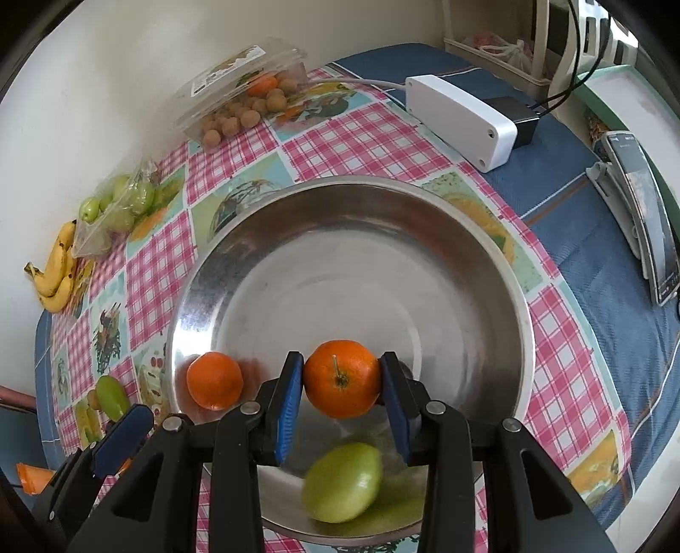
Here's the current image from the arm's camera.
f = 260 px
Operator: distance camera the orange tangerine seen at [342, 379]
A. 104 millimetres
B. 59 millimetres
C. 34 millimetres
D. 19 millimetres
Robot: A
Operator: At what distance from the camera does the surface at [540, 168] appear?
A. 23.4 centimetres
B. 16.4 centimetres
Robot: B
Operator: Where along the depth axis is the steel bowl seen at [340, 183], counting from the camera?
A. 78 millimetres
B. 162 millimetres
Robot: B
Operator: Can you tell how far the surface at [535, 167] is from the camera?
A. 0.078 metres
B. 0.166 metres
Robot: B
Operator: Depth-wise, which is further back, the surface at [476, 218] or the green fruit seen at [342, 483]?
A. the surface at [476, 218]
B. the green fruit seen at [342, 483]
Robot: A
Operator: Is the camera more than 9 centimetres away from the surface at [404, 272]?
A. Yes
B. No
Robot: A
